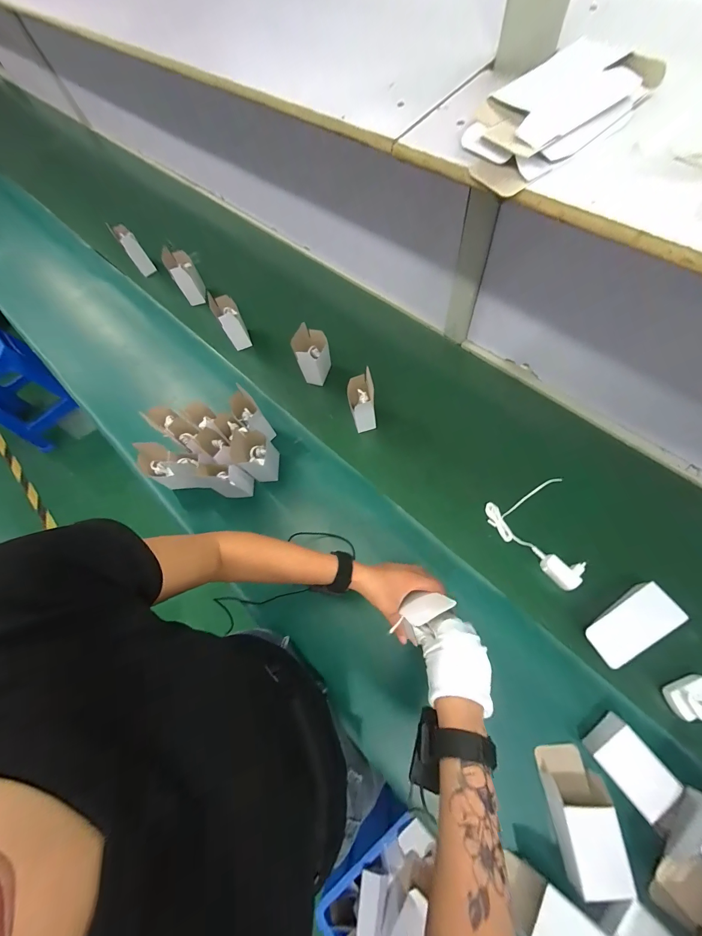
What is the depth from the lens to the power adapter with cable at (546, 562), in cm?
61.2
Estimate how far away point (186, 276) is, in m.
0.883
